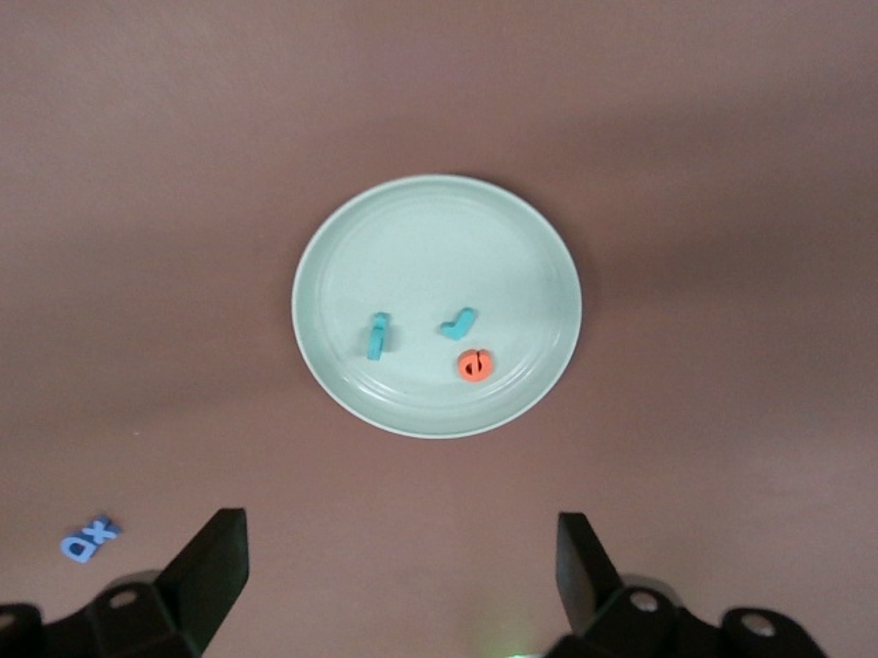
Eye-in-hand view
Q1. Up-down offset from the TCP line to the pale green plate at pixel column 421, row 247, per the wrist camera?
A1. Should be 9.3 cm up.

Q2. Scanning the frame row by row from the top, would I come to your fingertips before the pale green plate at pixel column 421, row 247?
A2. Nope.

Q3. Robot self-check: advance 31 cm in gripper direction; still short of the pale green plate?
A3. Nope

